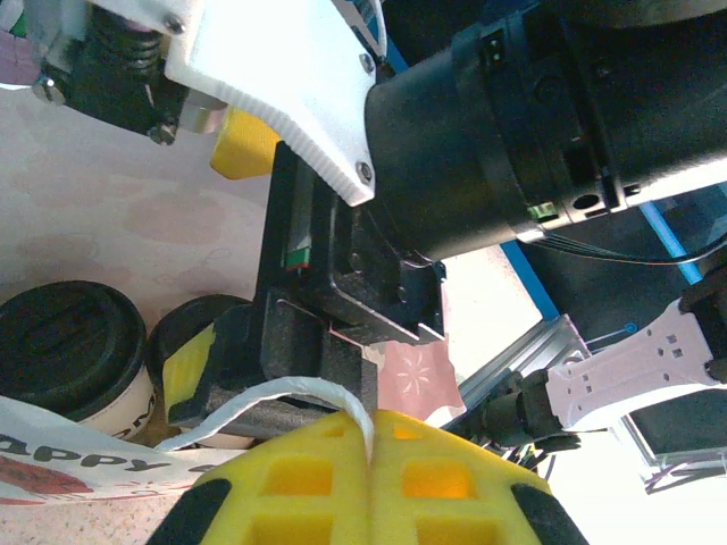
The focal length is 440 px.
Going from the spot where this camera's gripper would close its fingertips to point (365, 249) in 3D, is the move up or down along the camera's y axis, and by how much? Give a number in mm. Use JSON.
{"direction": "up", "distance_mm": 40}

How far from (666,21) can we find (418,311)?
84 millimetres

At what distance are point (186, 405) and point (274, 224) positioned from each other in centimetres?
5.6

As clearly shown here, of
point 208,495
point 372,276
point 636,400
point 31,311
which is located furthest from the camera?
point 636,400

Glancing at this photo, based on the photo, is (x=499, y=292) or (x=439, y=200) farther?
(x=499, y=292)

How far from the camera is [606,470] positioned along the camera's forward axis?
0.679 meters

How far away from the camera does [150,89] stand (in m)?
0.084

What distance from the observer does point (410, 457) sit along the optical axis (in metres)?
0.070

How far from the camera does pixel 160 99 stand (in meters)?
0.086

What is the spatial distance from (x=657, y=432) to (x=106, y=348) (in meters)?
0.824

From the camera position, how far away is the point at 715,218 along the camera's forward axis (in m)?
0.604

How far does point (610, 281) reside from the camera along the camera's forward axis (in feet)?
2.386

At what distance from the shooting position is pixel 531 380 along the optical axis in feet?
1.637

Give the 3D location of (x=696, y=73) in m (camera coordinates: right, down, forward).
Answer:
(0.062, -0.037, 0.081)

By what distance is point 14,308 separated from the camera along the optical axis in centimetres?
23.8

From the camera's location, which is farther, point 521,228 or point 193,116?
point 521,228

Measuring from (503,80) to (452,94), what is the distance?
12 mm

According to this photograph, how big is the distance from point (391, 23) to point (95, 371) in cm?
89.0

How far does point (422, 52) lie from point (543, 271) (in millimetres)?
485

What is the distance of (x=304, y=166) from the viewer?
11.7cm

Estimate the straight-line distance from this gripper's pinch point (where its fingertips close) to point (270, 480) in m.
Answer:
0.030

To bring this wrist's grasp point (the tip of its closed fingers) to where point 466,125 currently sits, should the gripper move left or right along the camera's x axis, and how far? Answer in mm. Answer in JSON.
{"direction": "right", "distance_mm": 23}

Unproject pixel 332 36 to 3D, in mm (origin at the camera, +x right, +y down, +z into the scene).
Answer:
(-8, -59, 111)

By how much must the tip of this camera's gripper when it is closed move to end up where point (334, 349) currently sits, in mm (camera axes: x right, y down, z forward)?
(-9, -14, 24)

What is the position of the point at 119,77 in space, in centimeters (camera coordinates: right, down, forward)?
(-4.5, -3.6, 8.1)

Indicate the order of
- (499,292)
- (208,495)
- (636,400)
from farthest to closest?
(499,292) → (636,400) → (208,495)

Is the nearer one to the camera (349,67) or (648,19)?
(648,19)
